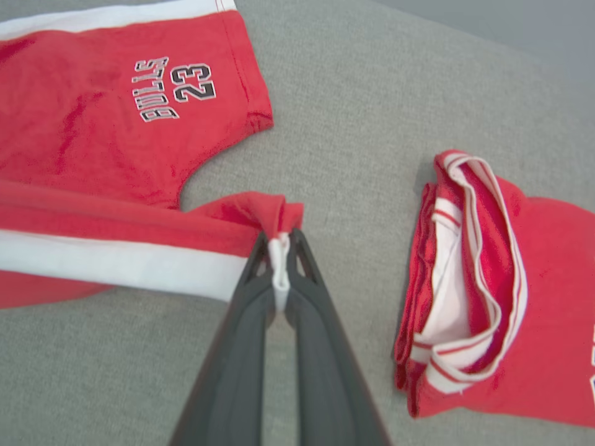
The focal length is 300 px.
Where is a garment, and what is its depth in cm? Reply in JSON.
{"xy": [528, 341], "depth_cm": 19.5}
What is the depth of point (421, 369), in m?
0.186
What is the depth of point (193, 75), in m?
0.243
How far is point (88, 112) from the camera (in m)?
0.219
